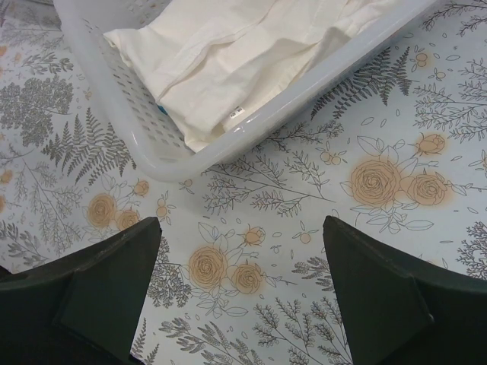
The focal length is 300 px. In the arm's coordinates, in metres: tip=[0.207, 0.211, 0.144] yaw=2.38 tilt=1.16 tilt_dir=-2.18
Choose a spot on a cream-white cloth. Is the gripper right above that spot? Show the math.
Cream-white cloth: at (211, 57)
Spot straight below the gripper: (288, 242)
Error right in the image ≈ -0.052 m
Error up in the image ≈ 0.159 m
Image right, in the arm's axes = (cos(yaw), sin(yaw)) = (cos(2.38), sin(2.38)) = (-0.724, 0.690)
Image up, in the arm's axes = (-sin(yaw), cos(yaw)) = (-0.690, -0.724)
Move = error right × image right + error up × image up = -0.052 × (-0.724, 0.690) + 0.159 × (-0.690, -0.724) = (-0.072, -0.151) m
Goal = tip + move = (0.207, 0.211) + (-0.072, -0.151) = (0.135, 0.060) m
Distance to move = √((-0.072)² + (-0.151)²) = 0.167 m
Lined up (within 0.02 m)? 0.167 ≥ 0.02, so no
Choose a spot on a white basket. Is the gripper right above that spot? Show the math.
White basket: at (153, 138)
Spot straight below the gripper: (288, 242)
Error right in the image ≈ -0.085 m
Error up in the image ≈ 0.073 m
Image right, in the arm's axes = (cos(yaw), sin(yaw)) = (cos(2.38), sin(2.38)) = (-0.724, 0.690)
Image up, in the arm's axes = (-sin(yaw), cos(yaw)) = (-0.690, -0.724)
Move = error right × image right + error up × image up = -0.085 × (-0.724, 0.690) + 0.073 × (-0.690, -0.724) = (0.011, -0.112) m
Goal = tip + move = (0.207, 0.211) + (0.011, -0.112) = (0.218, 0.099) m
Distance to move = √(0.011² + (-0.112)²) = 0.113 m
Lined up (within 0.02 m)? 0.113 ≥ 0.02, so no
